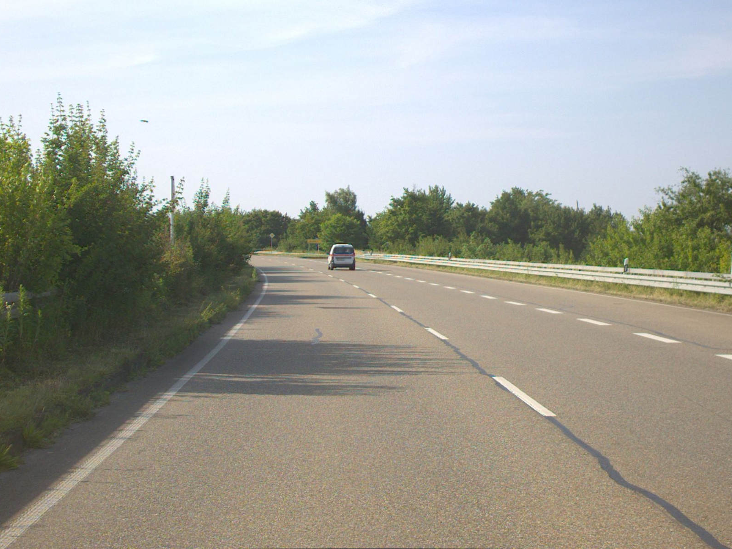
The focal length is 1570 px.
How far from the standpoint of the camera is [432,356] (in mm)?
21843

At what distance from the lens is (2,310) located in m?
16.2

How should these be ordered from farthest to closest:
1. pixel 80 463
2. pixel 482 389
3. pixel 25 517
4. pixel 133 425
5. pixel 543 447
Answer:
pixel 482 389
pixel 133 425
pixel 543 447
pixel 80 463
pixel 25 517

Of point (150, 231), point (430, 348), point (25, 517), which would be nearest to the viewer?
point (25, 517)

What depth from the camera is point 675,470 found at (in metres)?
10.8

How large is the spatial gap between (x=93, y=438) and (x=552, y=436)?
12.1 ft

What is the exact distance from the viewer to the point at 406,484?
33.0 ft

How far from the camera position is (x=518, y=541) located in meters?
8.18

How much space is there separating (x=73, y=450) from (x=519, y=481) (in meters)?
3.63

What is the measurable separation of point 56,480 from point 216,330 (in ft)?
58.5

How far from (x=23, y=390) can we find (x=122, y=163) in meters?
10.8

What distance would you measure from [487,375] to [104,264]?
5.08 metres

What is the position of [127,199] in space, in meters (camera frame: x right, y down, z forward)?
(-3.27, -1.02, 21.53)

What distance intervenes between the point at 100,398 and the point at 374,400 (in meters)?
2.86

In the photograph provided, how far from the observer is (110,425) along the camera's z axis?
13.5 metres

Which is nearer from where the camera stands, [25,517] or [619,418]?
[25,517]

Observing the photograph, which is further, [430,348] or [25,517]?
[430,348]

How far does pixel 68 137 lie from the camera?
2073 cm

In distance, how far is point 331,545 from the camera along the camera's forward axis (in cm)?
803

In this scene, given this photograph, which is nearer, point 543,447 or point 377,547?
point 377,547

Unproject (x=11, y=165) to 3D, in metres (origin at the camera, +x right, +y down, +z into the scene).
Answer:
(-3.95, -1.20, 17.44)

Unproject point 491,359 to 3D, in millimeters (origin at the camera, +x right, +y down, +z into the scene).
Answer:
(1695, 1136, 21145)

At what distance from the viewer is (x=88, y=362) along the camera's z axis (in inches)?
691
